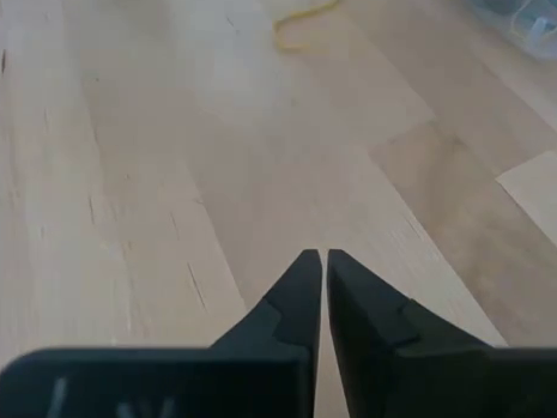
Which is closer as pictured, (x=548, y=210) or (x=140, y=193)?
(x=548, y=210)

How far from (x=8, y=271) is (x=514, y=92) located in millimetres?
301

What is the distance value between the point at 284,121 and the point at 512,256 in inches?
5.60

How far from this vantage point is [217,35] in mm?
285

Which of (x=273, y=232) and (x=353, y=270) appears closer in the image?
(x=353, y=270)

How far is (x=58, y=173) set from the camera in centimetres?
23.8

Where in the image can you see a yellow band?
[298, 14]

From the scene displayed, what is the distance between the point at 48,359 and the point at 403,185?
19.2 centimetres

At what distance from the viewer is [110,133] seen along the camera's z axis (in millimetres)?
249

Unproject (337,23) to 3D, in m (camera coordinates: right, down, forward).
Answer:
(0.042, -0.132, 0.275)

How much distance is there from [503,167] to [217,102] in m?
0.17

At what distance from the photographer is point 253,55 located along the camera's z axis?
26.9 cm

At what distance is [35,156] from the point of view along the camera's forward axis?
24.8cm

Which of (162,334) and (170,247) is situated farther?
(170,247)

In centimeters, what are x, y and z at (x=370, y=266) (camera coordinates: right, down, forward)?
(4.4, 2.7, 18.5)

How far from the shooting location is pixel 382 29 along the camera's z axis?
0.27 metres

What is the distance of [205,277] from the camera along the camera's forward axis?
193mm

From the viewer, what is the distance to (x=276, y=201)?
0.686ft
